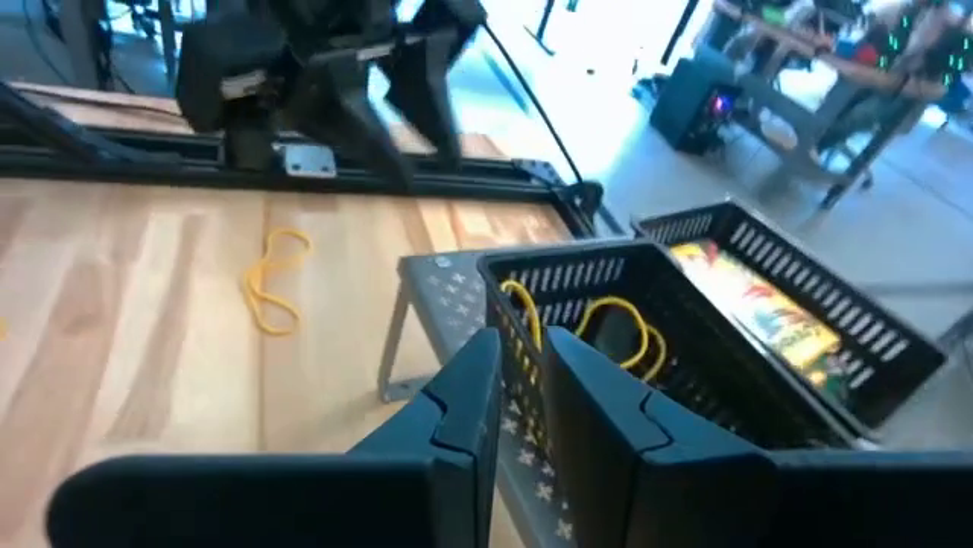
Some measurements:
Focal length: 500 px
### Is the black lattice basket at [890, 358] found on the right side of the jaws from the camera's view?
yes

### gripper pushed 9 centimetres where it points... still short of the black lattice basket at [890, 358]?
yes

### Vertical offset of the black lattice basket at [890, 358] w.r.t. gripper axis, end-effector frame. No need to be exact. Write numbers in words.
down: nine centimetres

